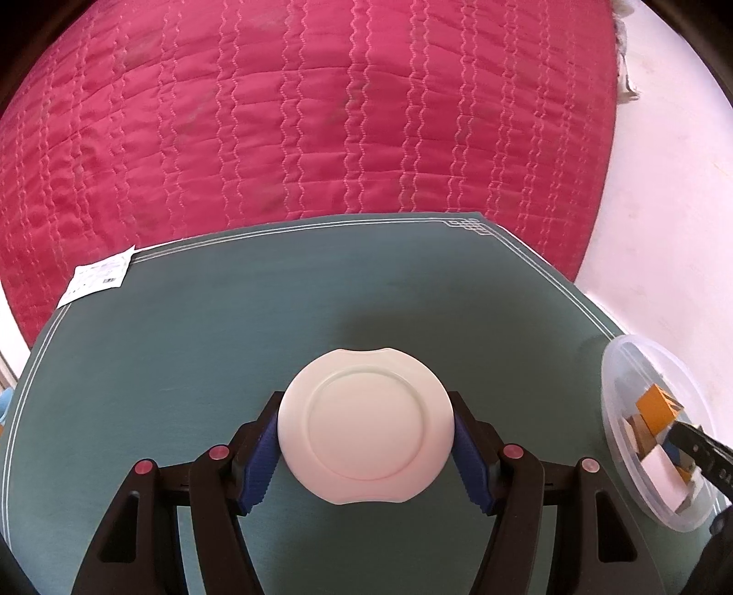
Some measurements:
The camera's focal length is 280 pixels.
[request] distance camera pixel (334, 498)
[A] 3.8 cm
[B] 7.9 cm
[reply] B
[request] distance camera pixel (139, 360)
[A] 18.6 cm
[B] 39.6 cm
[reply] A
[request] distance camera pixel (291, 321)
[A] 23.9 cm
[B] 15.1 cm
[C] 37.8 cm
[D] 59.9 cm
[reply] A
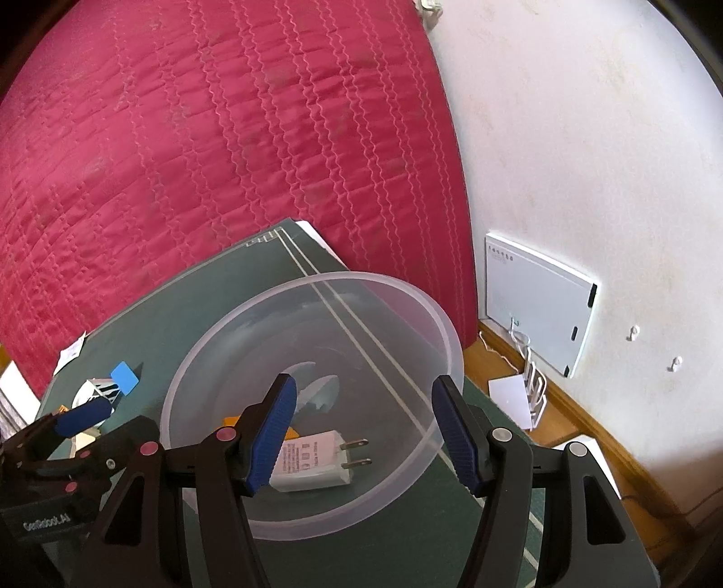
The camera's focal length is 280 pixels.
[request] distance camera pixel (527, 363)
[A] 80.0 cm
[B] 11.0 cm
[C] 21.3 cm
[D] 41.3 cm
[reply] A
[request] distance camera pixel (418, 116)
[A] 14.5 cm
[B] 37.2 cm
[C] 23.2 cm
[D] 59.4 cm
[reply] D
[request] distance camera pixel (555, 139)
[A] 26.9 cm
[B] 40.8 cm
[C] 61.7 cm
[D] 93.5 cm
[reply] B
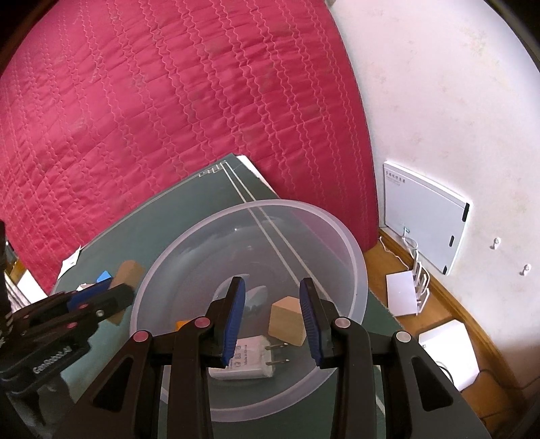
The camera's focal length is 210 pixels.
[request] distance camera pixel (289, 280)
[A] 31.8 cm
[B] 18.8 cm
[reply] B
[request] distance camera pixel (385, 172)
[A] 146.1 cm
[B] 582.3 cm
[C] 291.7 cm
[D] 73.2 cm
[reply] D
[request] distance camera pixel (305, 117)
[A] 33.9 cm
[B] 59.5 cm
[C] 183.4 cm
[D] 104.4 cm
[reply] B
